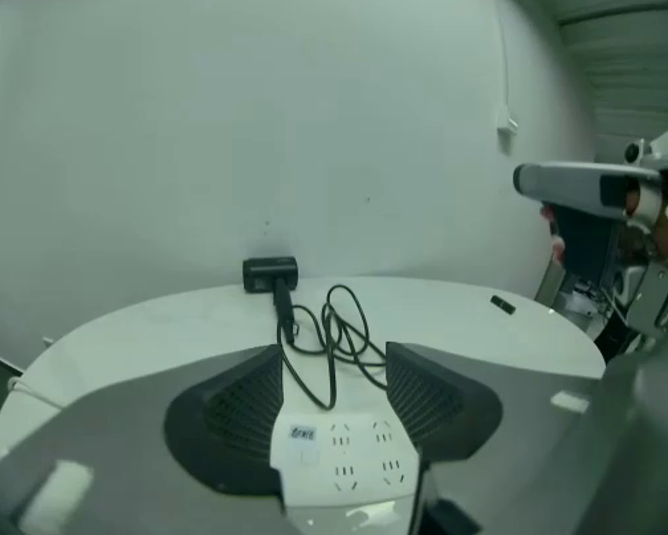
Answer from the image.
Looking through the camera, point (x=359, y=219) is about 19.3 inches away.
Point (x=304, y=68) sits 12.1 inches from the camera.
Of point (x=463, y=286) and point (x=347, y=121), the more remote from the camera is point (x=463, y=286).
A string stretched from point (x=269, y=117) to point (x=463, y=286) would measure 27.6 inches.
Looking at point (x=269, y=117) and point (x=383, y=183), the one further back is point (x=383, y=183).
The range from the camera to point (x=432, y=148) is 18.0 inches.
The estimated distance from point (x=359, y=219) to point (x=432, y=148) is 11.5 inches.
